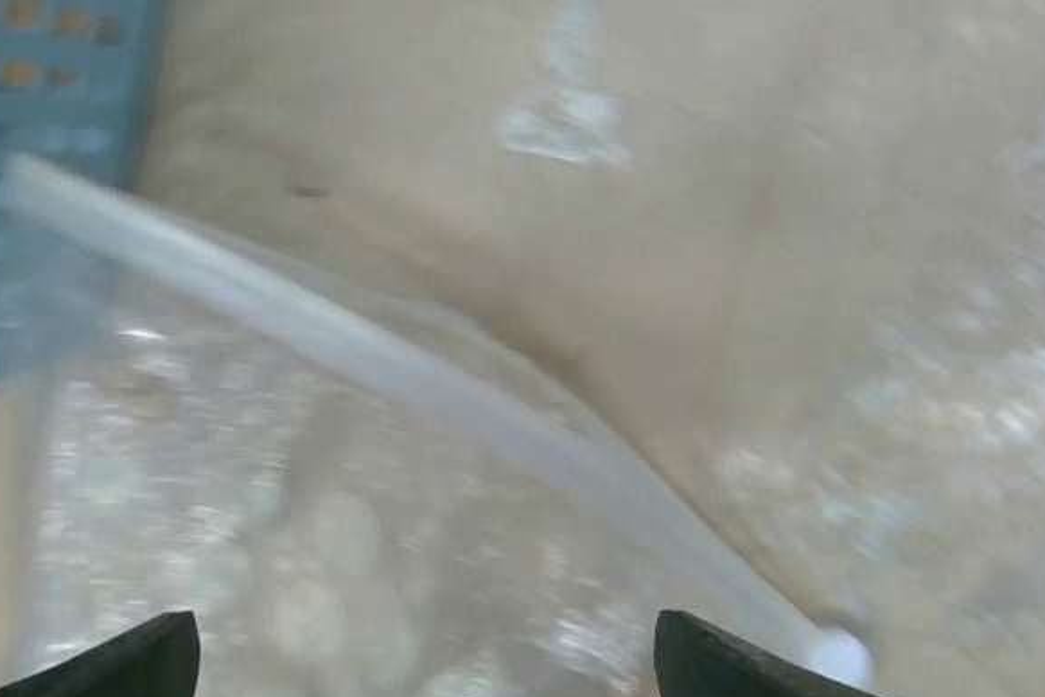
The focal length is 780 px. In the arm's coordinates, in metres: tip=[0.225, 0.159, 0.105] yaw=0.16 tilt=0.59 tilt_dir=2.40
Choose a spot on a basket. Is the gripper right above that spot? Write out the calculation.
Basket: pixel (26, 70)
Spot straight below the gripper: (544, 478)
Gap right in the image: about -0.119 m
Gap up in the image: about 0.109 m
Image right, in the arm's axes = (cos(yaw), sin(yaw)) = (cos(0.16), sin(0.16)) = (0.987, 0.159)
Image up, in the arm's axes = (-sin(yaw), cos(yaw)) = (-0.159, 0.987)
Move = gap right * image right + gap up * image up = -0.119 * (0.987, 0.159) + 0.109 * (-0.159, 0.987) = (-0.135, 0.089) m
Goal = tip + move = (0.225, 0.159) + (-0.135, 0.089) = (0.090, 0.248) m
Length of the move = sqrt((-0.135)^2 + 0.089^2) = 0.162 m
Lined up (within 0.02 m)? 0.162 >= 0.02, so no
